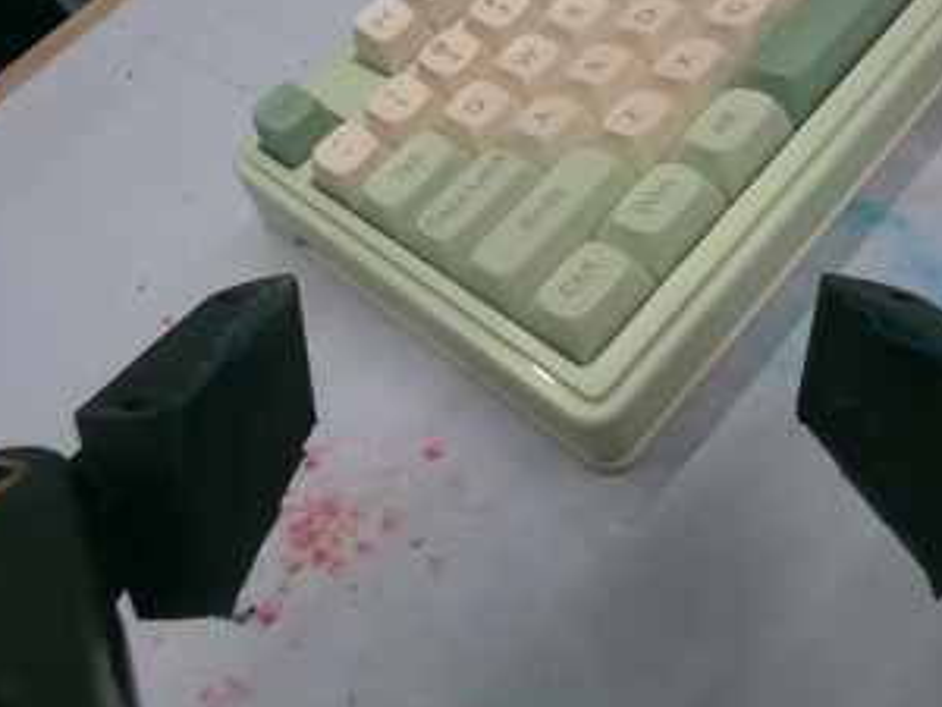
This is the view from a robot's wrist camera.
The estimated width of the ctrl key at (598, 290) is 2 centimetres.
